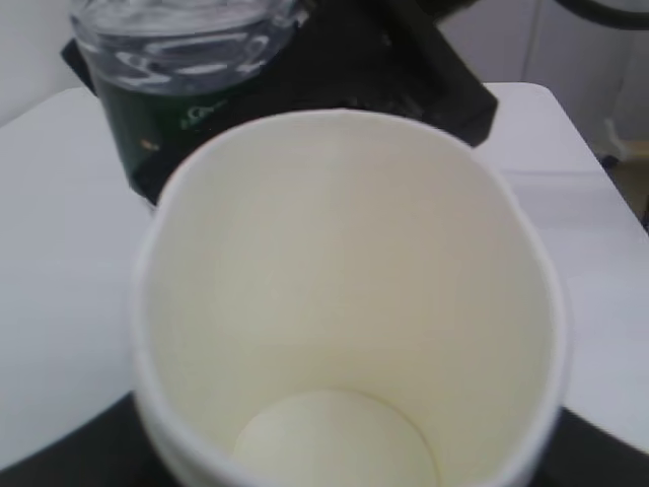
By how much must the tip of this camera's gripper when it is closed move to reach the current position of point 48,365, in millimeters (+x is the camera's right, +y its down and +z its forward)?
(-143, 39, 135)

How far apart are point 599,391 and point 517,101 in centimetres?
34.9

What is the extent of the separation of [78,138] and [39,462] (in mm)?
491

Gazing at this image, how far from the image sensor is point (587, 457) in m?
0.066

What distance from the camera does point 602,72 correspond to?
159.9cm

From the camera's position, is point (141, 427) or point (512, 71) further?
point (512, 71)

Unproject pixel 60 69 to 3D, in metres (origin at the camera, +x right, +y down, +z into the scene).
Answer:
(-0.327, -0.195, 0.623)

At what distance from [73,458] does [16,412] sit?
8.10 inches

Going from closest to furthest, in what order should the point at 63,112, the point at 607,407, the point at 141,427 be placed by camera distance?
the point at 141,427, the point at 607,407, the point at 63,112

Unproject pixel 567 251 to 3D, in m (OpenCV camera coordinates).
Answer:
(0.150, 0.015, 0.310)

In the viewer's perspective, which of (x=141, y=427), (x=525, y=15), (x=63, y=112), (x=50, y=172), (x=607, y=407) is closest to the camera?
(x=141, y=427)

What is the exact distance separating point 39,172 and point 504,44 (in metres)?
1.359

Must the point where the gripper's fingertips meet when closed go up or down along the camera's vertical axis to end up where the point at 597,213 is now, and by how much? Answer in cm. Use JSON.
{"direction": "up", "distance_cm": 4.1}

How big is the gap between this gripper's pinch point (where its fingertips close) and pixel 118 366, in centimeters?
17.4

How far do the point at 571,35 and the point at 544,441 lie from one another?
1.691 metres

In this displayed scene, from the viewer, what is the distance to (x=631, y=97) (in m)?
1.689

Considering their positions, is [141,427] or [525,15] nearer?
[141,427]

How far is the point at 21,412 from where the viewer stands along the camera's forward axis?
0.764ft

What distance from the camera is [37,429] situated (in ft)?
0.738

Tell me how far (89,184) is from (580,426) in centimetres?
41.9

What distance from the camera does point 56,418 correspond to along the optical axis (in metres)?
0.229

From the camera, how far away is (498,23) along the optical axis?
1418mm

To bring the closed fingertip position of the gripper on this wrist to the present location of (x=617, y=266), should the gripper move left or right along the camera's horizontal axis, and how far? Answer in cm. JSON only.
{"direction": "right", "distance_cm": 16.9}

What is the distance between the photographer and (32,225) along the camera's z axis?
0.367m

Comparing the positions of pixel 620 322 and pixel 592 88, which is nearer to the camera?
pixel 620 322

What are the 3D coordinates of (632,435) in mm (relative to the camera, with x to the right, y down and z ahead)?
(127, 86, 208)

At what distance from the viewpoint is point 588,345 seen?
0.815ft
